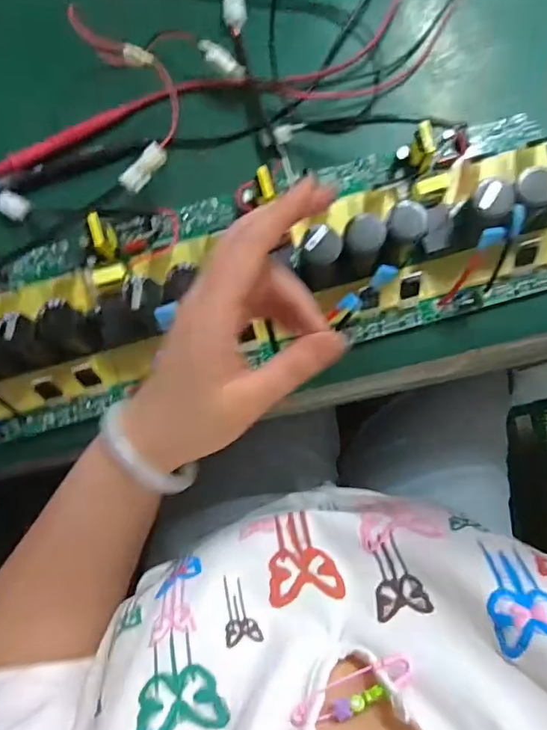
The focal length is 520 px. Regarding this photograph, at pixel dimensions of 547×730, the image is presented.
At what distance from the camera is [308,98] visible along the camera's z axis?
0.432m

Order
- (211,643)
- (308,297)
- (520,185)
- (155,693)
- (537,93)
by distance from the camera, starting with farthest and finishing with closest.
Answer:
1. (537,93)
2. (520,185)
3. (308,297)
4. (211,643)
5. (155,693)

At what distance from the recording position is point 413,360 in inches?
17.15

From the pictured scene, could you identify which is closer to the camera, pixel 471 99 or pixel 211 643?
pixel 211 643

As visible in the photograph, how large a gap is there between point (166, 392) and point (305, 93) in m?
0.290

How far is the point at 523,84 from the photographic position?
1.418 ft

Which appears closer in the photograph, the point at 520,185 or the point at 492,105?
the point at 520,185

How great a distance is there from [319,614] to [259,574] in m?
0.039

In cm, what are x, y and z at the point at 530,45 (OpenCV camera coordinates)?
(20.0, -24.4, 43.4)

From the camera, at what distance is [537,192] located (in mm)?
371

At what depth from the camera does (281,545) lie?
28.5 centimetres

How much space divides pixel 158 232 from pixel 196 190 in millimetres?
48

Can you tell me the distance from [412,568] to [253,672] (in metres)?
0.095

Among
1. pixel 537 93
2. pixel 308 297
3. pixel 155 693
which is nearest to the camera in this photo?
pixel 155 693

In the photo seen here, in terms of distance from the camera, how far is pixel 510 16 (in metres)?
0.438

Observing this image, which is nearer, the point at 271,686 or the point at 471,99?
the point at 271,686

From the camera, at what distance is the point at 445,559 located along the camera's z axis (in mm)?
254

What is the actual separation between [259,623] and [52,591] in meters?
0.138

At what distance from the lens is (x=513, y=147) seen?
1.364ft

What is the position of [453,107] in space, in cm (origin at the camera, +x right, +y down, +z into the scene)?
(14.2, -19.8, 43.4)

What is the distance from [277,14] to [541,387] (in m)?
0.984

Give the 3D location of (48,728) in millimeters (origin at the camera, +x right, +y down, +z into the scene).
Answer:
(-113, 182, 242)

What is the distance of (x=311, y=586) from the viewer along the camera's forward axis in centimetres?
26.4
